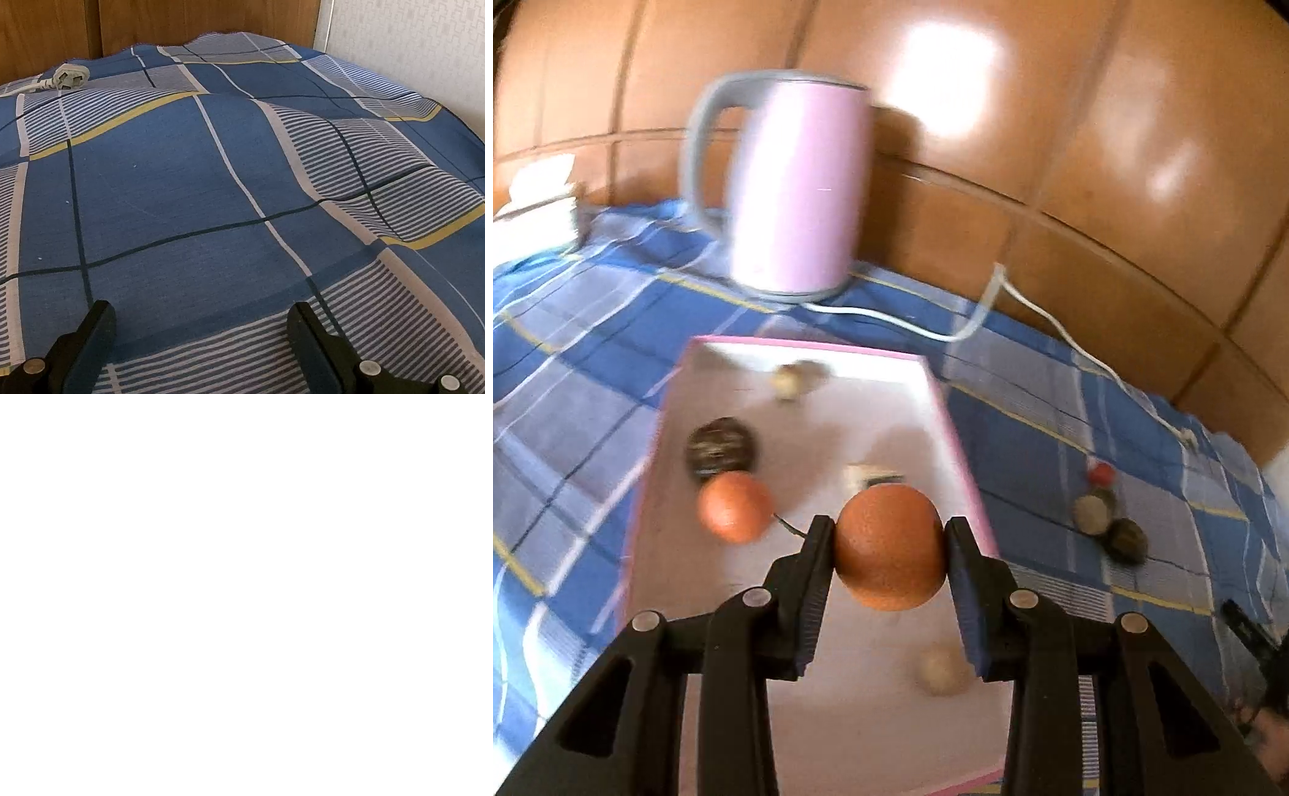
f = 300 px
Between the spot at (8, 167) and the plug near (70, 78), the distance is 5 inches.
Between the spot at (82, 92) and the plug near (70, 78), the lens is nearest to the spot at (82, 92).
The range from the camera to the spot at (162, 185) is 7 inches.
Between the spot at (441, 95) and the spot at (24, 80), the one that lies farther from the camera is the spot at (441, 95).
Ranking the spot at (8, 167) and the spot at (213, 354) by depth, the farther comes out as the spot at (8, 167).
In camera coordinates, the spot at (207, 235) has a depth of 6 inches.
